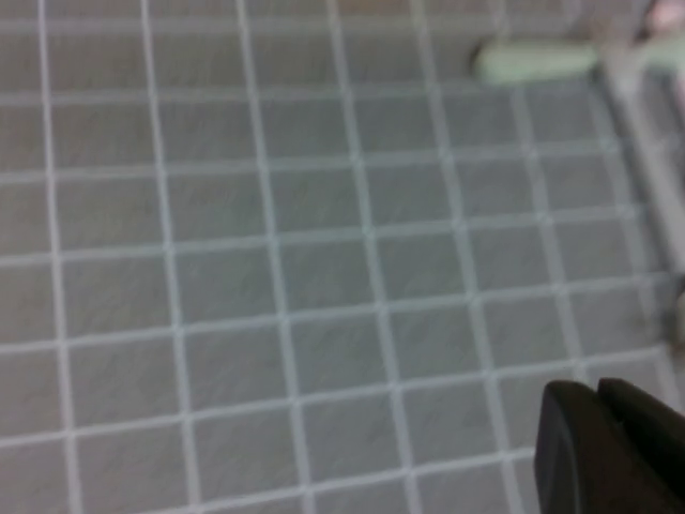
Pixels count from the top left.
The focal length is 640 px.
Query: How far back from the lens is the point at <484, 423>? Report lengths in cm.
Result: roughly 31.5 centimetres
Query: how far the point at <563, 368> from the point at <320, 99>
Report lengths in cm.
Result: roughly 18.7 centimetres
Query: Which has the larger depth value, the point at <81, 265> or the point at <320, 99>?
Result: the point at <320, 99>
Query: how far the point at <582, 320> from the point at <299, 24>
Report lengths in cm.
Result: roughly 21.8 centimetres
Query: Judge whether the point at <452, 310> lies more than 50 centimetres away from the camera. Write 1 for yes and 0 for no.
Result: 0
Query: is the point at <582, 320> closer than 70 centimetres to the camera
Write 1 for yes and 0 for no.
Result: 1
